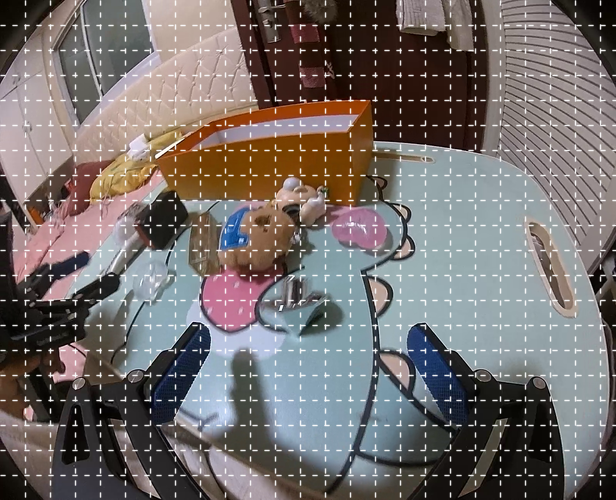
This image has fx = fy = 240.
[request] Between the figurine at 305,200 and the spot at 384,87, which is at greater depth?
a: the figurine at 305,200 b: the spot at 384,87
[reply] b
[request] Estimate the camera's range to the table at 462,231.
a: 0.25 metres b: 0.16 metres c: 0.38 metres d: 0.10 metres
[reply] b
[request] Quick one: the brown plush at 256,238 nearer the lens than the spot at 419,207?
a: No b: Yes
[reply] b
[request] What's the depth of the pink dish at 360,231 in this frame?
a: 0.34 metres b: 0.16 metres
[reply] b
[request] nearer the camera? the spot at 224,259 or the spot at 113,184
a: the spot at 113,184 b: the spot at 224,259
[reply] b
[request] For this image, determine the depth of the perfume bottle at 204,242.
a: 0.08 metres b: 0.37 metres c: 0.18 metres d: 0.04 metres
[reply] c
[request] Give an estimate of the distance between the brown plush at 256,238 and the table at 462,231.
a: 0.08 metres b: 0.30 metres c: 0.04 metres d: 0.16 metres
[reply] d
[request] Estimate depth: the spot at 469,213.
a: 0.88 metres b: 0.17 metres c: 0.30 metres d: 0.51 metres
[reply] b
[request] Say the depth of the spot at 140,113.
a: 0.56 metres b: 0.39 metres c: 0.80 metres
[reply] c
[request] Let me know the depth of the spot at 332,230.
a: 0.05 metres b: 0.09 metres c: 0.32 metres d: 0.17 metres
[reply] d
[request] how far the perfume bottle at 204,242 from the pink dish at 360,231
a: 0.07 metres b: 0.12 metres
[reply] b
